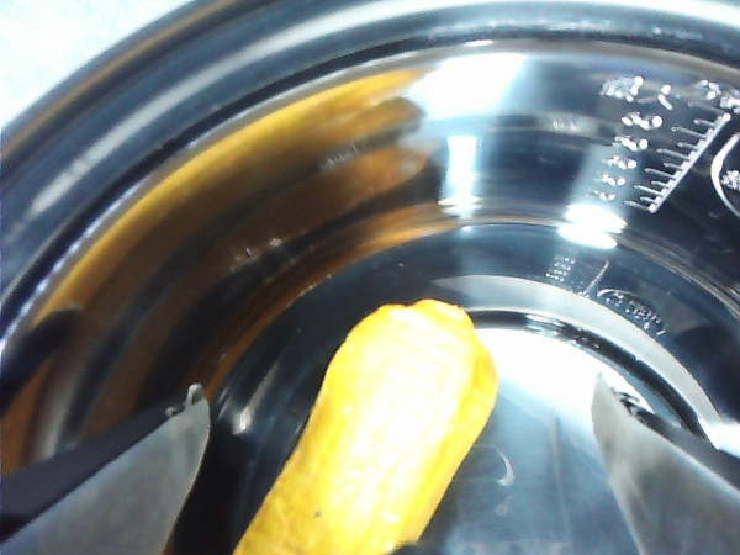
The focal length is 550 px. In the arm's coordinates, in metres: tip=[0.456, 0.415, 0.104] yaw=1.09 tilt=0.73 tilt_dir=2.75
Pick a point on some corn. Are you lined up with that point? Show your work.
Corn: pixel (378, 456)
Spot straight below the gripper: (404, 401)
Error right in the image ≈ -0.006 m
Error up in the image ≈ -0.013 m
Image right, in the arm's axes = (cos(yaw), sin(yaw)) = (cos(1.09), sin(1.09)) = (0.462, 0.887)
Image up, in the arm's axes = (-sin(yaw), cos(yaw)) = (-0.887, 0.462)
Move = error right × image right + error up × image up = -0.006 × (0.462, 0.887) + (-0.013) × (-0.887, 0.462) = (0.009, -0.011) m
Target = tip + move = (0.456, 0.415) + (0.009, -0.011) = (0.465, 0.404) m
Distance to move = √(0.009² + (-0.011)²) = 0.014 m
Lined up (within 0.02 m)? 0.014 < 0.02, so yes
